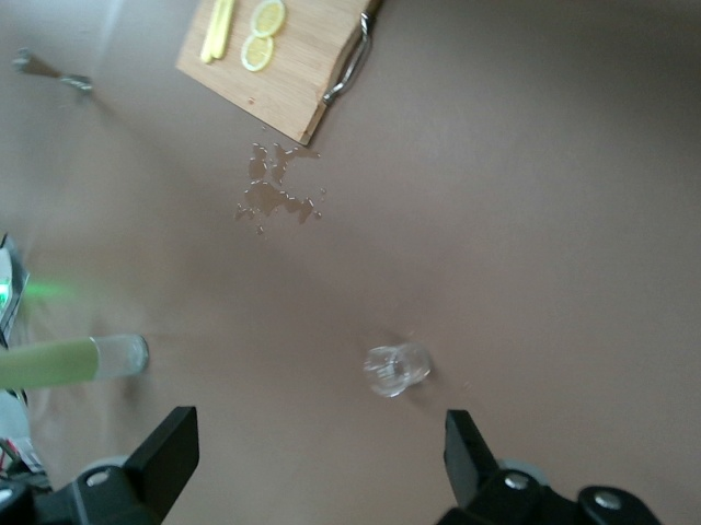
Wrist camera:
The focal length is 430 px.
Query: Edge to edge, how wide is the cup at <398, 366> in inches? Reply in plain English.
Result: Something like 2.0in.
Query: what is distance of the cup at <398, 366> to the camera
Report lengths in inches. Reply in plain English.
Result: Maybe 18.7in.
